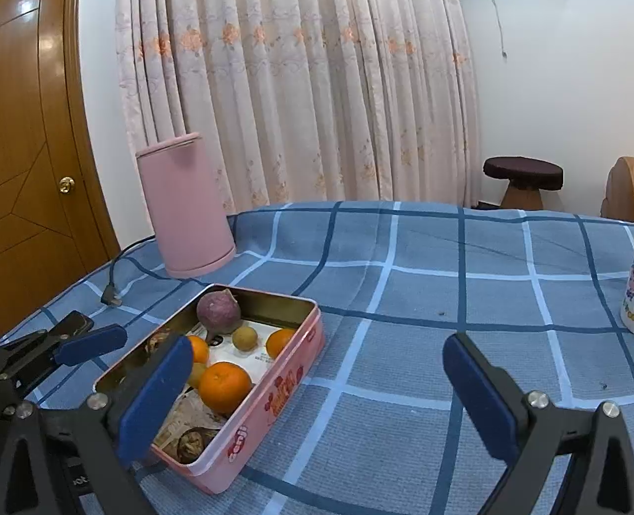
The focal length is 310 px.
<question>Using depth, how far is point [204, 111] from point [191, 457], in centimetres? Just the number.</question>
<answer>110.3</answer>
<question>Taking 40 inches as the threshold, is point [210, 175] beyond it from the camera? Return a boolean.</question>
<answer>false</answer>
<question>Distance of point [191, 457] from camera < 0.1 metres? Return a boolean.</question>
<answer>false</answer>
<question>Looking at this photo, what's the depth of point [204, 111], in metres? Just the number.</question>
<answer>0.974</answer>
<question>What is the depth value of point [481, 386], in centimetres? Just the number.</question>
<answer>7.6</answer>
